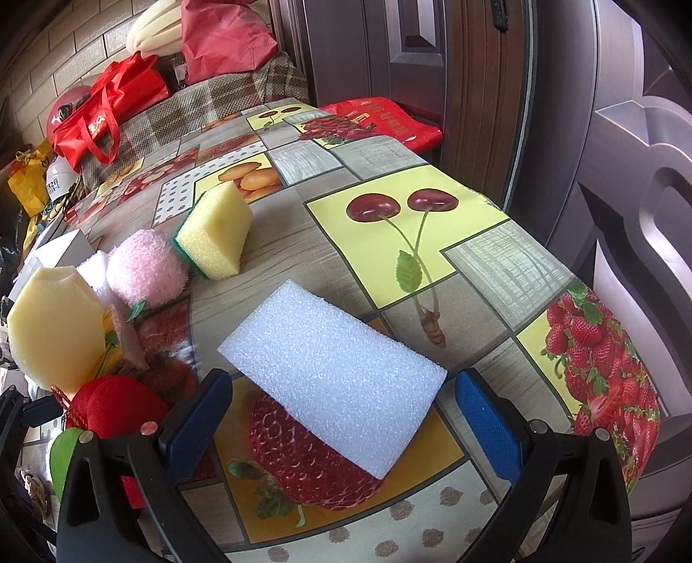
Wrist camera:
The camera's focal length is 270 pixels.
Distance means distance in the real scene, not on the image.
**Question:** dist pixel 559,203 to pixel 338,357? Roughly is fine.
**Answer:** Somewhere around 43 cm.

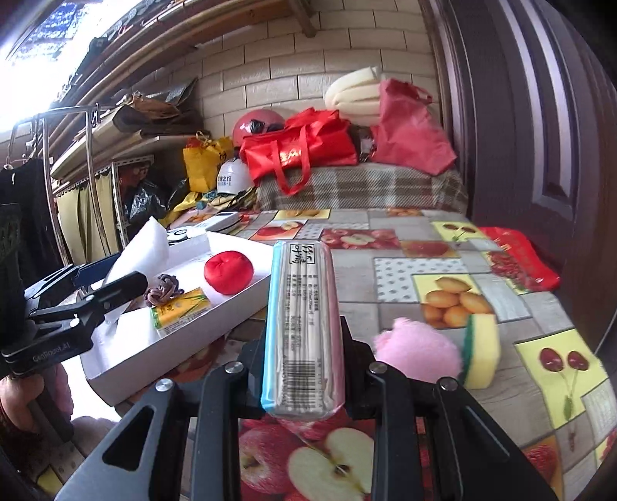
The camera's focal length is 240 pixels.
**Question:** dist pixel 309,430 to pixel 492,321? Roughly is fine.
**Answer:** Somewhere around 18 cm.

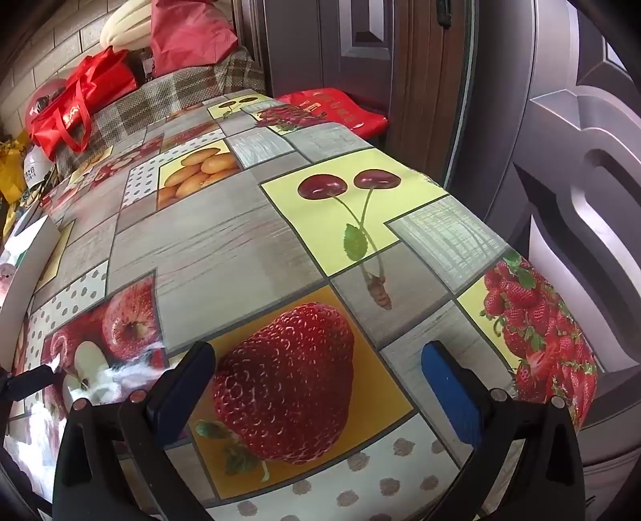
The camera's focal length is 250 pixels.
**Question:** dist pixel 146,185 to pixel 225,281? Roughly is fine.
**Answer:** Somewhere around 22 cm.

